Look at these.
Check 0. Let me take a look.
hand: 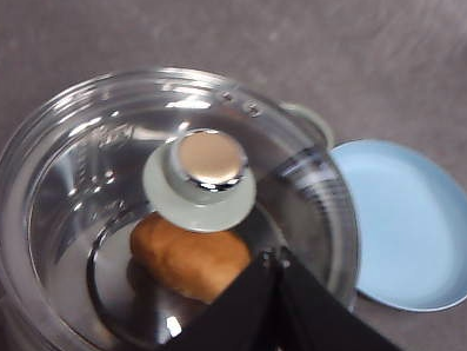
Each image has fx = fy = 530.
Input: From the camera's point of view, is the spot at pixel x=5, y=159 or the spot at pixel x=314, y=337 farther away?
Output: spot at pixel x=5, y=159
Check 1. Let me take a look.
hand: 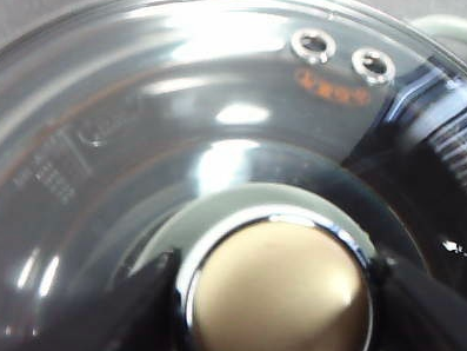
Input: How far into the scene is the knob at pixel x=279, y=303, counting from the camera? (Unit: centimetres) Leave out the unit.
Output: 10.6
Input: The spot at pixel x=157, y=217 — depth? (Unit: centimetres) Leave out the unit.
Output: 18.2
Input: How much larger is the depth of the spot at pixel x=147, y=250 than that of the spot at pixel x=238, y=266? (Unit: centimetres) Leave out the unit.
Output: 5.9
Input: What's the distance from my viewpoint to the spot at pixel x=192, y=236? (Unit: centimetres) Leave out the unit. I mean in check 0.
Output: 38.7
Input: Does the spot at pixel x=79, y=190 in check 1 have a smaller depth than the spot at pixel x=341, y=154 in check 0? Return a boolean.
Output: True
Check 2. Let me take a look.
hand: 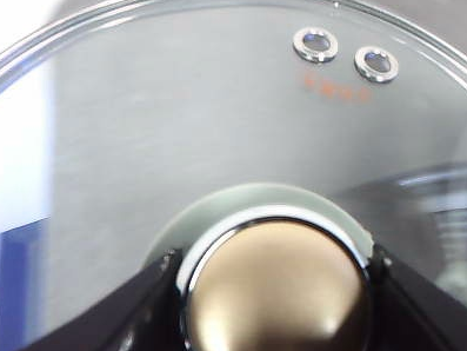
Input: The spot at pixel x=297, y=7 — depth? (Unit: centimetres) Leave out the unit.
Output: 21.1
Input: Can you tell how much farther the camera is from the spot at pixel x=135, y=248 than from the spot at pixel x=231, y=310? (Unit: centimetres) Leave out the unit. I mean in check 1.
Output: 7.5
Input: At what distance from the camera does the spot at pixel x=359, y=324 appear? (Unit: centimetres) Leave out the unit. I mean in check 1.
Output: 10.6
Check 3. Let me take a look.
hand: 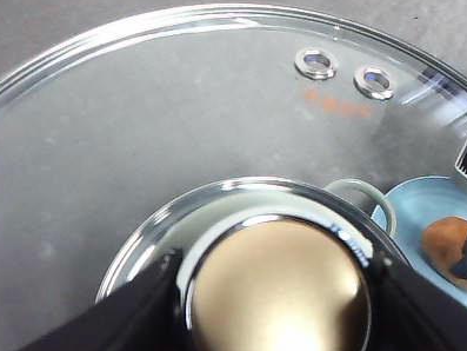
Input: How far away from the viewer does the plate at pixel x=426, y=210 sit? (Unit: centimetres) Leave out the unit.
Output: 47.8
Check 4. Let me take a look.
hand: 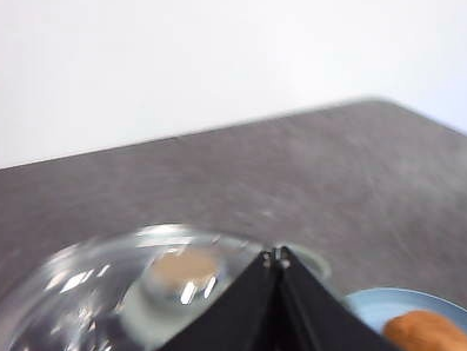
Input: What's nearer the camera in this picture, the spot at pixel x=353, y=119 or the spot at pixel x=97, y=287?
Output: spot at pixel x=97, y=287
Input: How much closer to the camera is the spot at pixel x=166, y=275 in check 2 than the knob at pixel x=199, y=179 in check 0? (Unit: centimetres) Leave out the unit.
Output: 20.0
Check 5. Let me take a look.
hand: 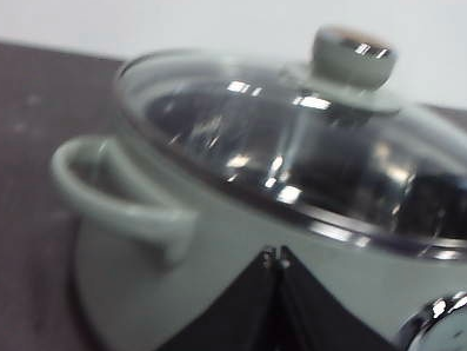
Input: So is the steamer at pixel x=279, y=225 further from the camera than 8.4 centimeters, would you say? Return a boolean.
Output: True
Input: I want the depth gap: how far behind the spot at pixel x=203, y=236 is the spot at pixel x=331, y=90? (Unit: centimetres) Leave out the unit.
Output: 5.7
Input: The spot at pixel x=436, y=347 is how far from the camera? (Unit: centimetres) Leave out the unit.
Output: 22.2
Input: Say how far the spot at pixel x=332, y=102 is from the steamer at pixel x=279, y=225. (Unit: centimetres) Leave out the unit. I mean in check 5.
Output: 10.3
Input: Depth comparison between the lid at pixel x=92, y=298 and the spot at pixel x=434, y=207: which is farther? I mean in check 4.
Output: spot at pixel x=434, y=207
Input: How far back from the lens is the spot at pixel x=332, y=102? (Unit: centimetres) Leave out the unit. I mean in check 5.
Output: 28.2
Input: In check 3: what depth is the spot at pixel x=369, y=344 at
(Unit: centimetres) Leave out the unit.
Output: 10.6
